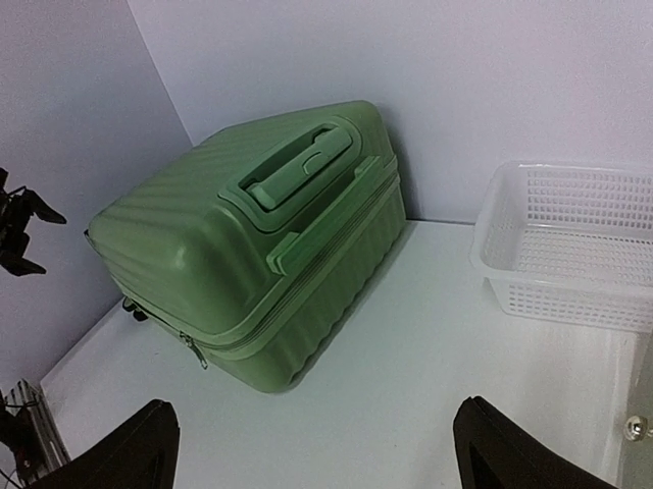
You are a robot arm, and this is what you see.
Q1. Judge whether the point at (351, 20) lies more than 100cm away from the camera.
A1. no

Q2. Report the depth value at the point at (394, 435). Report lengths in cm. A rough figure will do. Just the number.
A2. 33

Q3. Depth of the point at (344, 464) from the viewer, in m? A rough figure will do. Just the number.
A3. 0.32

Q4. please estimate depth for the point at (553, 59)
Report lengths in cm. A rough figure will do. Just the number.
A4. 35

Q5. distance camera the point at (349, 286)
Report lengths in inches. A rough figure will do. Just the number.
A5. 19

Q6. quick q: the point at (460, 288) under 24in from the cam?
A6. yes

